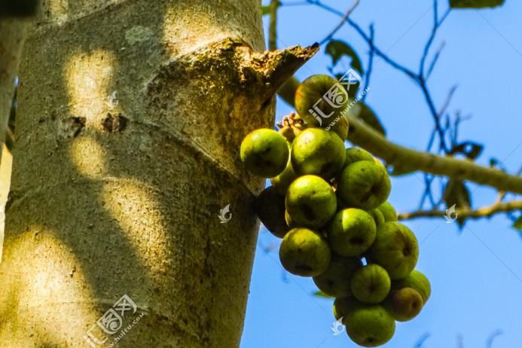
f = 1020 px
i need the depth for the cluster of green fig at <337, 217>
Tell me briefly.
58.2 centimetres, roughly.
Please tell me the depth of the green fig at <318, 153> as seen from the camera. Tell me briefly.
Roughly 57.5 centimetres from the viewpoint.
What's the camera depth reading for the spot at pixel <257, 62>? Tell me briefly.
It's 54.0 centimetres away.
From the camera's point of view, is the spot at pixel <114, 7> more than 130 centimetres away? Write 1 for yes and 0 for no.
0
